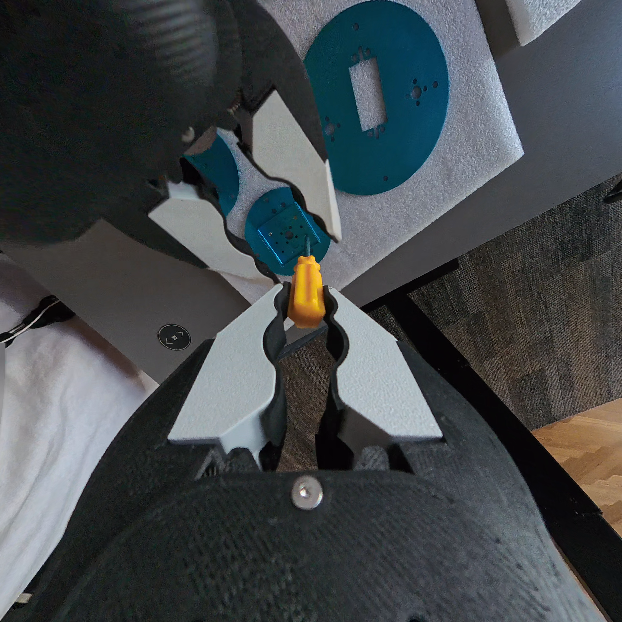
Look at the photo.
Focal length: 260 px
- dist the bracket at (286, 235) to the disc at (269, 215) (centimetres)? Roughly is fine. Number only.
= 2
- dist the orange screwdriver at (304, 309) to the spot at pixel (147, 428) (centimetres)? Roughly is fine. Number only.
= 7
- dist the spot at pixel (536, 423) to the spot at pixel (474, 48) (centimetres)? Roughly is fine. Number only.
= 196
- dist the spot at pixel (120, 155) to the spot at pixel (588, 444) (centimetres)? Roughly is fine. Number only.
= 252
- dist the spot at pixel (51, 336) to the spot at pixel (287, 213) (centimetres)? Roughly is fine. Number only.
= 28
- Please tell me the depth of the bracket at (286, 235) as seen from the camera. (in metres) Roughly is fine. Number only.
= 0.24
